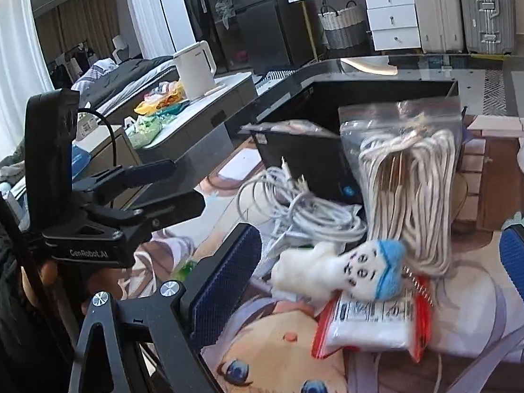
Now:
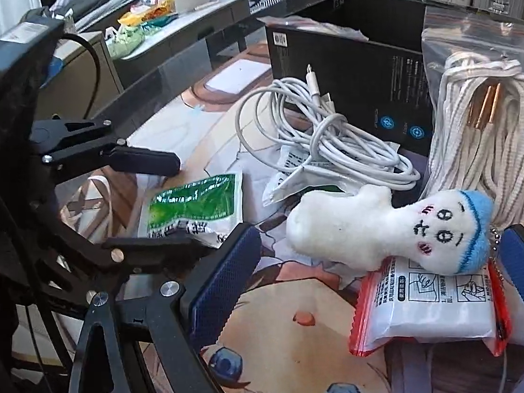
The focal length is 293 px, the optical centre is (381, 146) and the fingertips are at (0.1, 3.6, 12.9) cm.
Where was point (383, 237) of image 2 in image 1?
[326, 276]
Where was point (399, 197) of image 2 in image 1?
[349, 247]
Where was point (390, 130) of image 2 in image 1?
[352, 196]
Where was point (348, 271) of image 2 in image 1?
[318, 303]
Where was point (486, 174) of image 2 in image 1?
[407, 223]
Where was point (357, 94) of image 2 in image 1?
[321, 173]
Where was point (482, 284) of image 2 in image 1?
[403, 307]
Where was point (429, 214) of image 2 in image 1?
[353, 258]
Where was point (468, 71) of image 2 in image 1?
[374, 151]
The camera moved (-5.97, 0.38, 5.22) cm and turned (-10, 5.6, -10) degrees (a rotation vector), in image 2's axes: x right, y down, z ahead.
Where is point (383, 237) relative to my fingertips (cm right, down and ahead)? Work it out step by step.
In image 1: (326, 276)
Lens distortion: too large to triangulate
Estimated depth ≈ 11.6 cm
Right of the camera = (x - centre x) * depth / focal length = (383 - 381) * 11.6 / 293 = 0.1 cm
Down from the camera = (y - centre y) * depth / focal length = (237 - 146) * 11.6 / 293 = 3.6 cm
From the fingertips = (right, down, depth) - fingertips = (0.1, 3.6, 11.6) - (0.1, 3.6, 12.9) = (0.0, 0.0, -1.3) cm
Is that point where the fingertips would close? yes
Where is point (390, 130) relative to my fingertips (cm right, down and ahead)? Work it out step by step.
In image 1: (352, 196)
Lens distortion: small
With the camera's turn undone = (352, 196) rotated by (10, -5.6, 10) degrees = (319, 137)
Disparity in x = 319 - 390 = -71 px
Pixels from centre = 319 - 381 = -62 px
Depth = (focal length * move right - pixels from centre * move ahead) / disparity = (293 * (-5.97) - (-62) * 5.22) / (-71) = (-1749.21 - (-323.64)) / (-71) = -1425.57 / (-71) = 20.1 cm
Right of the camera = (x - centre x) * depth / focal length = (390 - 381) * 20.1 / 293 = 0.6 cm
Down from the camera = (y - centre y) * depth / focal length = (130 - 146) * 20.1 / 293 = -1.1 cm
From the fingertips = (right, down, depth) - fingertips = (0.6, -1.1, 20.1) - (0.1, 3.6, 12.9) = (0.5, -4.7, 7.2) cm
Is that point where the fingertips would close? no
